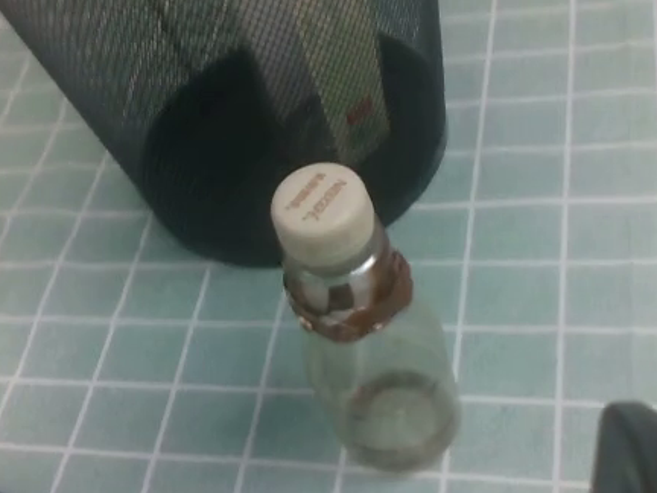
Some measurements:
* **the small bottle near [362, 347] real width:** 45 mm
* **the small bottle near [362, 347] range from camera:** 335 mm
